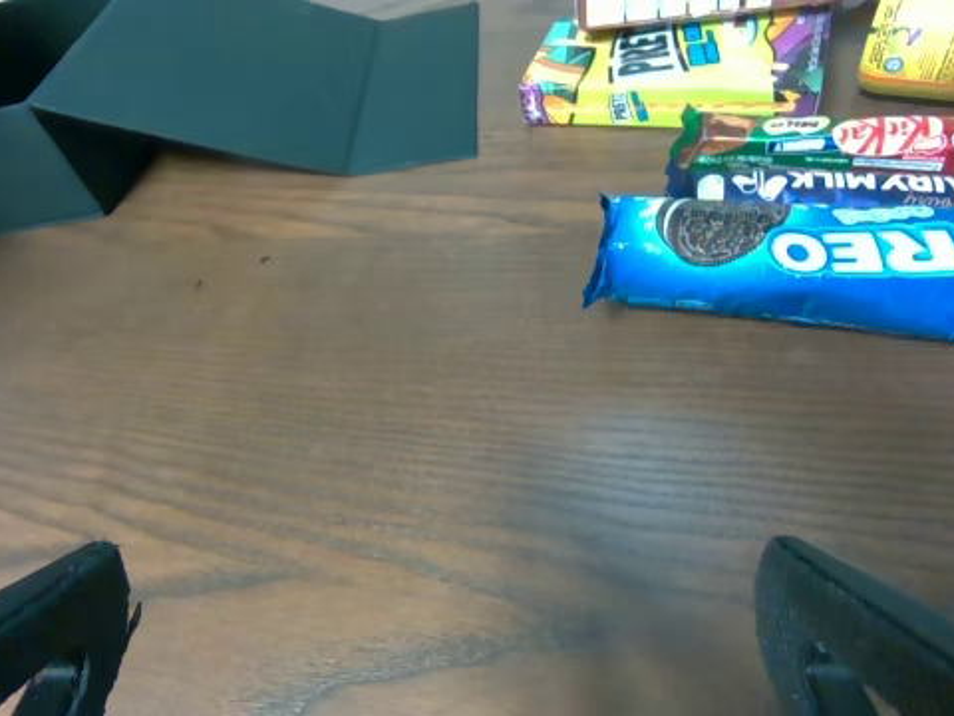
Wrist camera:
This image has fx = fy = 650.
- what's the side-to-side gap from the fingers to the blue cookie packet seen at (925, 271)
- right: 16.4 centimetres
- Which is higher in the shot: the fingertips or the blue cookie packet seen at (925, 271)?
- the blue cookie packet seen at (925, 271)
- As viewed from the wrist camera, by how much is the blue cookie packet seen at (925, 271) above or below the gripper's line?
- up: 0.8 centimetres
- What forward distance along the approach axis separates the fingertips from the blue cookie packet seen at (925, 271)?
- roughly 13.6 centimetres
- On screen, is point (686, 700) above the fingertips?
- no
